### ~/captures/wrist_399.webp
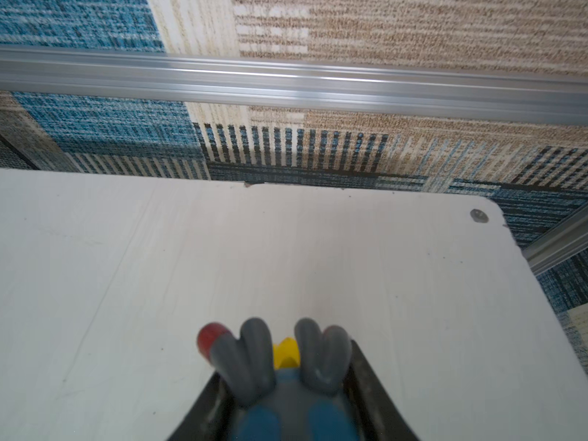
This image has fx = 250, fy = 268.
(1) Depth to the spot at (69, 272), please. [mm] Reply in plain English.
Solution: I'd estimate 153 mm.
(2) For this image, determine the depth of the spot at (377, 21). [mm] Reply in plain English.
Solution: 211 mm or so.
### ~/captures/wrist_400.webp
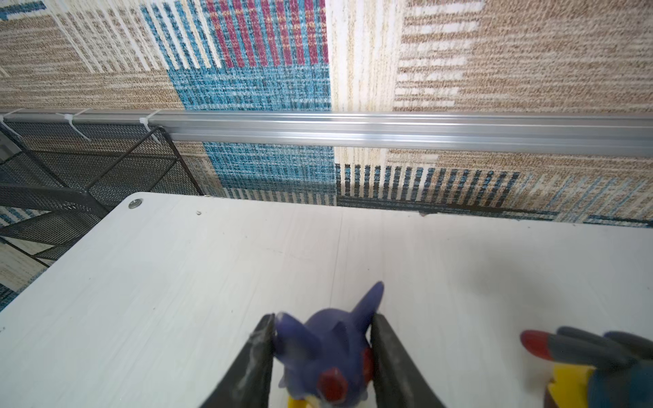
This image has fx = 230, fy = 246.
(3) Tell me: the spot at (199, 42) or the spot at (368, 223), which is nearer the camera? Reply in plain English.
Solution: Going with the spot at (368, 223).
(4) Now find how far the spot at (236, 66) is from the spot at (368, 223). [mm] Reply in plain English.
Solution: Roughly 234 mm.
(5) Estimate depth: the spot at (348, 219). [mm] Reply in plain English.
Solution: 206 mm from the camera.
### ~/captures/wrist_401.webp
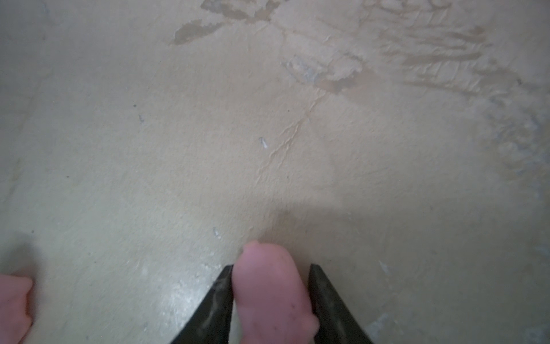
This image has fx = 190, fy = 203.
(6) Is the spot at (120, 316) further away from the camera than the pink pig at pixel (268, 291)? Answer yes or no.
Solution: yes
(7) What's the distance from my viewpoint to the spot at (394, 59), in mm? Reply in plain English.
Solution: Roughly 112 mm.
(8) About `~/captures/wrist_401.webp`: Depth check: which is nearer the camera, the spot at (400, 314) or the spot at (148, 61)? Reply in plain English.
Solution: It looks like the spot at (400, 314) is nearer.
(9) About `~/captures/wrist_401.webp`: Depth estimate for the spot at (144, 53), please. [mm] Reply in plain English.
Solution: About 127 mm.
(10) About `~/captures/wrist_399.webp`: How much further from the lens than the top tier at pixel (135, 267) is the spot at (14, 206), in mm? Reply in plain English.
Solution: Something like 23 mm.
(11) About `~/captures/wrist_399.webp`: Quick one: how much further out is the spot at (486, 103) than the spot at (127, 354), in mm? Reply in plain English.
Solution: The spot at (486, 103) sits 95 mm further back.
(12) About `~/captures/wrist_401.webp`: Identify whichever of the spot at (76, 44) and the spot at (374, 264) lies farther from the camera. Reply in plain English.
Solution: The more distant is the spot at (76, 44).
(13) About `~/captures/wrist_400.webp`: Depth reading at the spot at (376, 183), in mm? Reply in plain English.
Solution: Somewhere near 356 mm.
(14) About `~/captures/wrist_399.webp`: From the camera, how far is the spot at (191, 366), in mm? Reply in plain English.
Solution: Somewhere near 127 mm.
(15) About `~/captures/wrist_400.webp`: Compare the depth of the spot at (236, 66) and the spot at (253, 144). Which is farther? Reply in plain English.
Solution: Farther: the spot at (253, 144)
